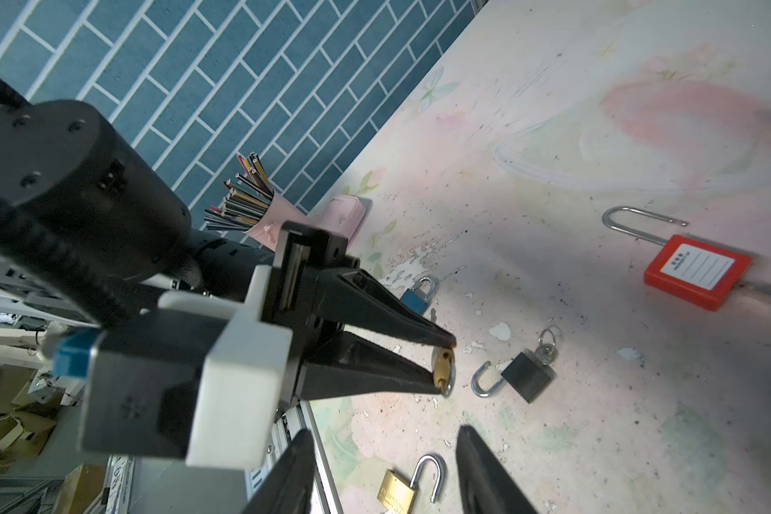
If the photo were rotated 90 degrees clockwise, which would be further right: the black padlock located at (527, 376) or the small blue padlock located at (416, 298)?

the small blue padlock

For someone standing in front of the camera and facing it, is the black padlock located at (527, 376) to their right or left?

left

